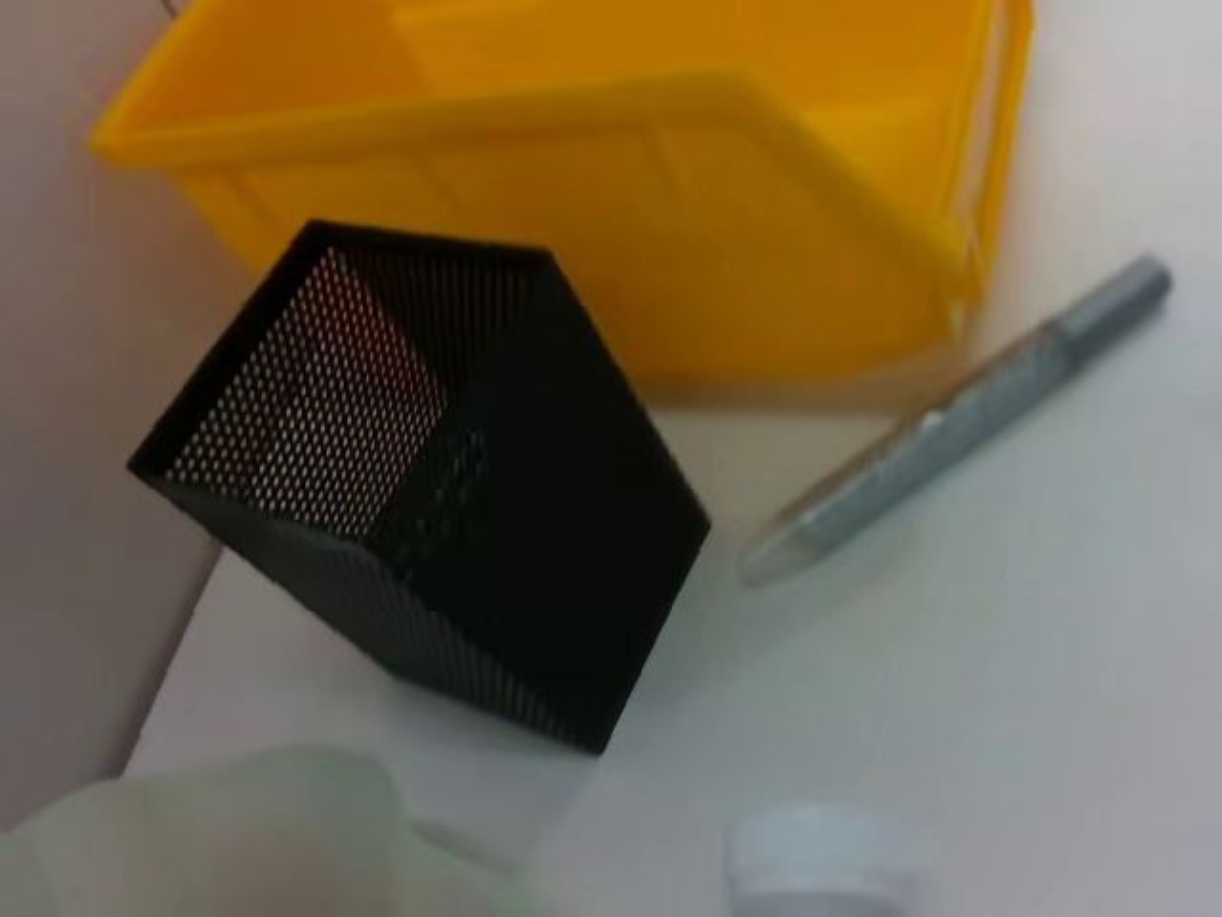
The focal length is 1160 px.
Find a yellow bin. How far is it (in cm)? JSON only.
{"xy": [760, 182], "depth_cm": 25.7}
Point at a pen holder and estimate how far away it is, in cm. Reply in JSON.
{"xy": [545, 497], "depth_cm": 24.8}
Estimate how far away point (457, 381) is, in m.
0.298
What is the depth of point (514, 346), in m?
0.228
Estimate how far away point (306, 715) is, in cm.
32.9
